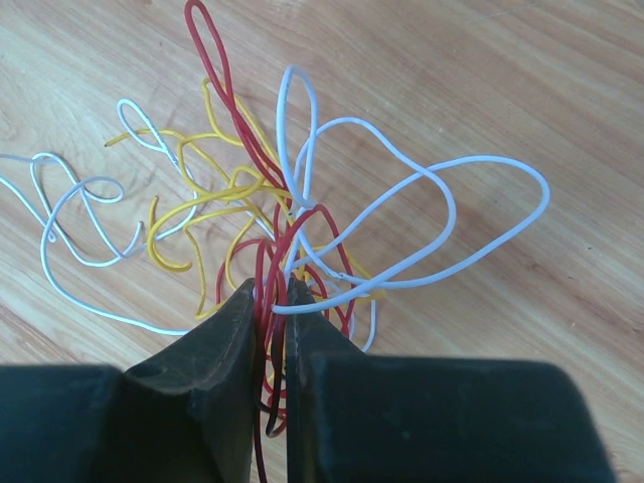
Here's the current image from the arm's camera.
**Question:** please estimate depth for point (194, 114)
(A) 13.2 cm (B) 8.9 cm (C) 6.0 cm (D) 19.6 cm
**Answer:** D

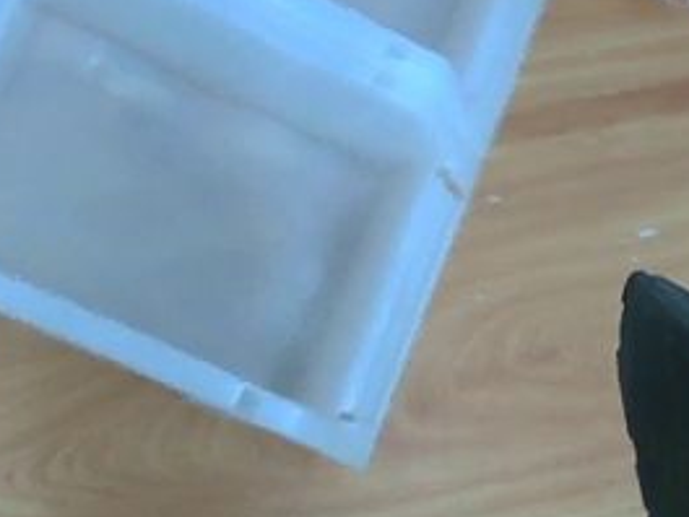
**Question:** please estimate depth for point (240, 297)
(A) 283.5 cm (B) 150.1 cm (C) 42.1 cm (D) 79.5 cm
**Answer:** C

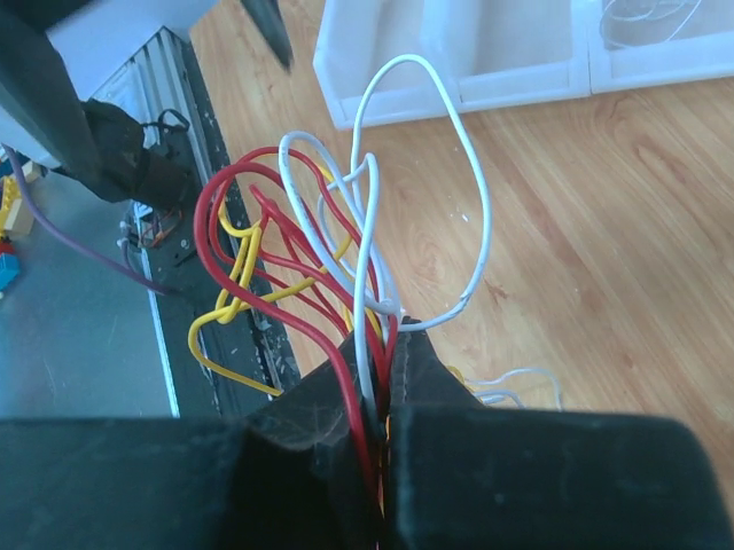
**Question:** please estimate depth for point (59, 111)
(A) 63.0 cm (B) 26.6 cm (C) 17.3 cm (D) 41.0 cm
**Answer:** C

